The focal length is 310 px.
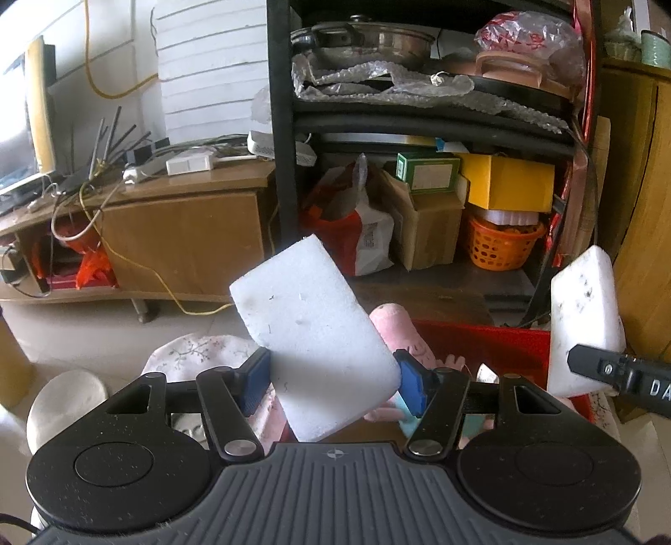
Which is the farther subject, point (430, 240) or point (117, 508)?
point (430, 240)

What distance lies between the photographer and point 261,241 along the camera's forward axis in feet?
1.815

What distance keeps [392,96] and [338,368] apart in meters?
0.401

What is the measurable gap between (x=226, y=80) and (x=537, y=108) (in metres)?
0.694

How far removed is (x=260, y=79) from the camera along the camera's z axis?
0.636m

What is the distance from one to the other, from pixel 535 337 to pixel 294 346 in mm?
278

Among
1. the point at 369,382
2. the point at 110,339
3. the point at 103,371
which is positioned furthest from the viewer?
the point at 110,339

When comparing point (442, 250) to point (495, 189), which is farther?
point (442, 250)

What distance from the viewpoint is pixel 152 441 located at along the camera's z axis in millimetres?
56

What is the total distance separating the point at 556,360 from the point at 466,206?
1.830ft

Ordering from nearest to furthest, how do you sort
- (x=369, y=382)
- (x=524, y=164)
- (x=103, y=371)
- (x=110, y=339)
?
(x=369, y=382) → (x=524, y=164) → (x=103, y=371) → (x=110, y=339)

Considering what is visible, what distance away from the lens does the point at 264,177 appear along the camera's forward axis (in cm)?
49.4

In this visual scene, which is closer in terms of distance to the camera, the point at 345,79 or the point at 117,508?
the point at 117,508

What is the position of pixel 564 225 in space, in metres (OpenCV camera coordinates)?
(0.428, -0.108, 0.462)

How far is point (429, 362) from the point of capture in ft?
0.855

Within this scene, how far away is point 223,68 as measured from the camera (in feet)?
2.008

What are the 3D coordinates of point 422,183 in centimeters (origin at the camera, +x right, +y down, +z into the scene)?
(17.9, -20.4, 60.2)

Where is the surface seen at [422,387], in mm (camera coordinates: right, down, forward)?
(31, 36, 102)

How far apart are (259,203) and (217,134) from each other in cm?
37.2

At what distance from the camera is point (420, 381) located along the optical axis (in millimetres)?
104

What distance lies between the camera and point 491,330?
11.41 inches

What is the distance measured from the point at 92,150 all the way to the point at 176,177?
490 millimetres

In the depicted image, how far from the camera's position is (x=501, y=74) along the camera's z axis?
35.0 centimetres
